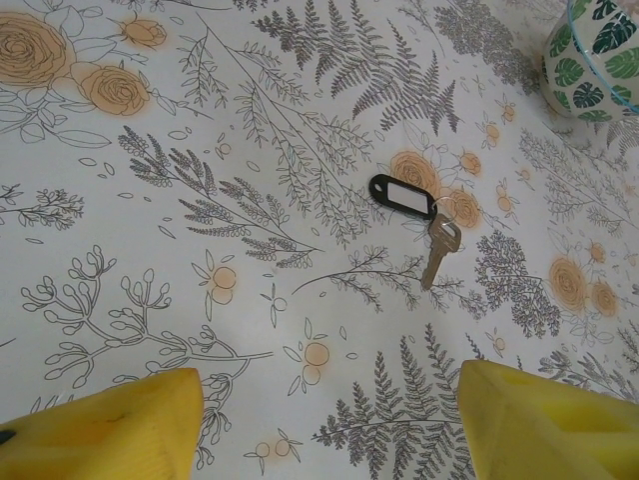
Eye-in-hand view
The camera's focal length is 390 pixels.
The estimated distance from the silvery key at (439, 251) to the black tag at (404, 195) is 4.1 cm.
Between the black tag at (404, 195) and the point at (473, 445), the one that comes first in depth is the point at (473, 445).
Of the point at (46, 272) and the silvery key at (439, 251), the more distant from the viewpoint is the silvery key at (439, 251).
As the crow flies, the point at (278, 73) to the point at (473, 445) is 21.3 cm.
